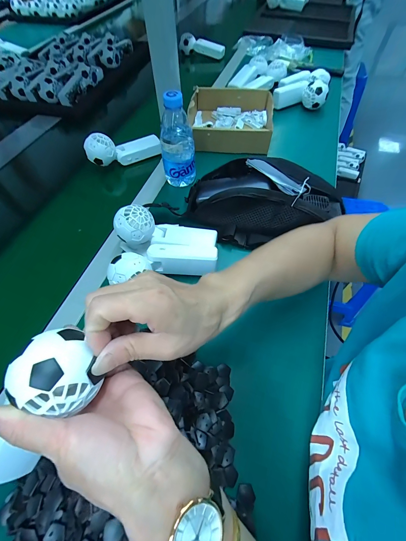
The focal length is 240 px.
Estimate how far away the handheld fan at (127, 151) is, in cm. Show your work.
Opposite edges: (83, 148), (161, 151)
Real size ~ 17.2 cm
Size in the image = sqrt((161 - 83)**2 + (151 - 148)**2) = 78 px
Distance = focal length * real size / size in the image = 240 * 17.2 / 78 = 52.9 cm
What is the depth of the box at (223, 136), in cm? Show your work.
Opposite edges: (188, 119), (273, 119)
Real size ~ 21.1 cm
Size in the image = 273 - 188 = 85 px
Distance = focal length * real size / size in the image = 240 * 21.1 / 85 = 59.6 cm
